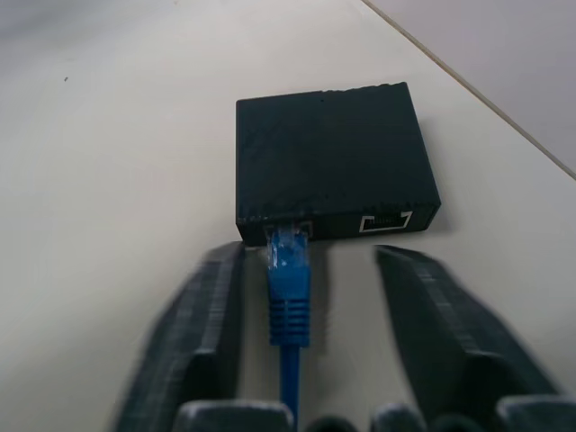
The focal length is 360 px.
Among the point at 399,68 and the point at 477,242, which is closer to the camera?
the point at 477,242

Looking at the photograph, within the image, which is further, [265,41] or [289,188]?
[265,41]

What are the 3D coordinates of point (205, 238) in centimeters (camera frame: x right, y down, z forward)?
(-2.3, 0.7, 10.7)

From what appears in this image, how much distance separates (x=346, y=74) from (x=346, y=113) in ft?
0.13

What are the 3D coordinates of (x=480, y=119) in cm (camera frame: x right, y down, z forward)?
(6.9, -3.4, 12.3)

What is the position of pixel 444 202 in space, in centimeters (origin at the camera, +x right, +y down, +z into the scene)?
(4.9, -0.4, 10.8)

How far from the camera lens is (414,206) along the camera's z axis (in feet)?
0.30

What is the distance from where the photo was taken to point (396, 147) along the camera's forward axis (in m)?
0.10

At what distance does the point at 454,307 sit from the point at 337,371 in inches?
1.43

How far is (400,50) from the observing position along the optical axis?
0.466 feet

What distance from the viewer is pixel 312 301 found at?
0.323 feet

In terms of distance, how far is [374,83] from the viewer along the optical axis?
13.4 cm

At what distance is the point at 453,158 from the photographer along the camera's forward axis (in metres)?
0.12

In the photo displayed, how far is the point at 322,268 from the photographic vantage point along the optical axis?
102 mm

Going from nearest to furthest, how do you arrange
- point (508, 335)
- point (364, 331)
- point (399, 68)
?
point (508, 335)
point (364, 331)
point (399, 68)

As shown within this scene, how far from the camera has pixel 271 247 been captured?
9.6 cm

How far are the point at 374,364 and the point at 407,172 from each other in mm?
51

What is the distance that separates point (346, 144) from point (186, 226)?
0.05m

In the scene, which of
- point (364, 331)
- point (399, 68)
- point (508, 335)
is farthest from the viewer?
point (399, 68)

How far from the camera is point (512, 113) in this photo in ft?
0.41

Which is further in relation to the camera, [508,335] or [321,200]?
[321,200]

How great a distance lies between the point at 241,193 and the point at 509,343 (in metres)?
0.07

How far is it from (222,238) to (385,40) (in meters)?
0.11
